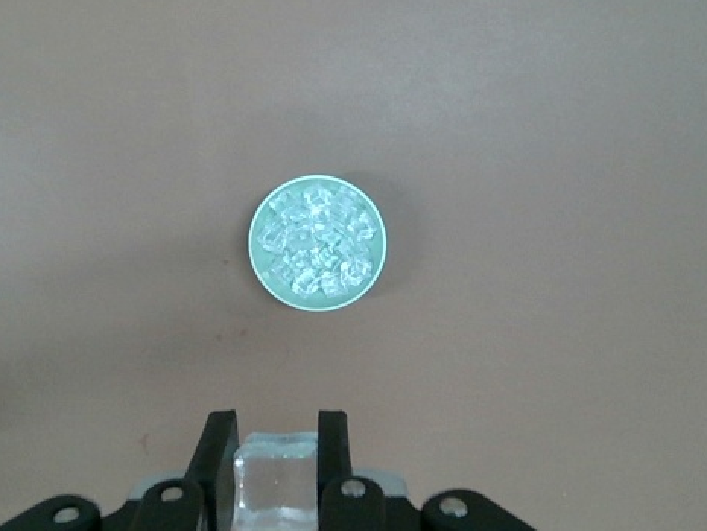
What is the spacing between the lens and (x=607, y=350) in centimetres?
66.2

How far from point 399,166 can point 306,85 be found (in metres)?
0.13

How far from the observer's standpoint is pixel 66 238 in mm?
616

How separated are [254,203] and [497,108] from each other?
270mm

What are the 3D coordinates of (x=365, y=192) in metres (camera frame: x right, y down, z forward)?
(0.012, -0.077, 0.618)

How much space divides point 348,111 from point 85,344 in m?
0.39

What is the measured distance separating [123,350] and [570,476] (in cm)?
52.1

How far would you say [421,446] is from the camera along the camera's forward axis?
678mm

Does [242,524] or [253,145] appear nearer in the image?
[242,524]

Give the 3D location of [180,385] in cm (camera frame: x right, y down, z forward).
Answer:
(-19.4, 13.4, 65.3)

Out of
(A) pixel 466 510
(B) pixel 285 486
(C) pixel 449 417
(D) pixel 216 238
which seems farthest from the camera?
(C) pixel 449 417

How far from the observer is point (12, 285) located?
24.56 inches

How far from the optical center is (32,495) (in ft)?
2.21

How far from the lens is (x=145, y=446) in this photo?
0.67 m

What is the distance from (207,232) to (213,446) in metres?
0.50

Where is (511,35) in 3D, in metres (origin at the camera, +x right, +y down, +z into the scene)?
(0.160, -0.233, 0.591)

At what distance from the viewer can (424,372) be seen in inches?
25.98

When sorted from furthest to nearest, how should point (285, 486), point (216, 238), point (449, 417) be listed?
point (449, 417) → point (216, 238) → point (285, 486)

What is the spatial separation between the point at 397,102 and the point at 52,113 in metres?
0.36

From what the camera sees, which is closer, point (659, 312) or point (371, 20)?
point (371, 20)

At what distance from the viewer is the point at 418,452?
0.68m

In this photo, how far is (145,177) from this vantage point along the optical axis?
0.61 m

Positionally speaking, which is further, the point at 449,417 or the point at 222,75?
the point at 449,417
